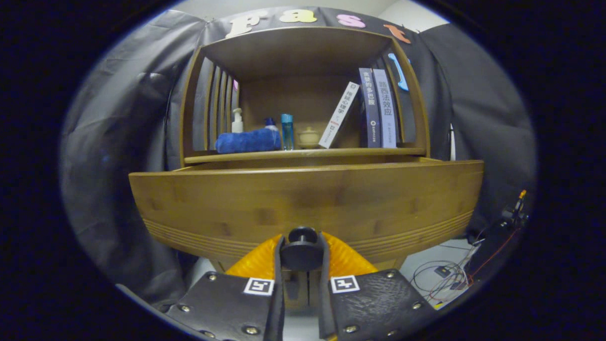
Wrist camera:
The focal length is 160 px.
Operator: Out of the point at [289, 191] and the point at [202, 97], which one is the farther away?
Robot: The point at [202, 97].
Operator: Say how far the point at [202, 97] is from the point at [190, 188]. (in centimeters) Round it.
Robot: 71 centimetres.
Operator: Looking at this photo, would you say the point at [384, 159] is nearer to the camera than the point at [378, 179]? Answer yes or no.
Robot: No.
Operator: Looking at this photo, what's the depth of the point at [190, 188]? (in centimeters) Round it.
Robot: 15 centimetres.
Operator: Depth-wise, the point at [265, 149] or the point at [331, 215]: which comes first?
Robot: The point at [331, 215].
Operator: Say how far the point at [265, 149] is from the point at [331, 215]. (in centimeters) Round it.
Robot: 30 centimetres.
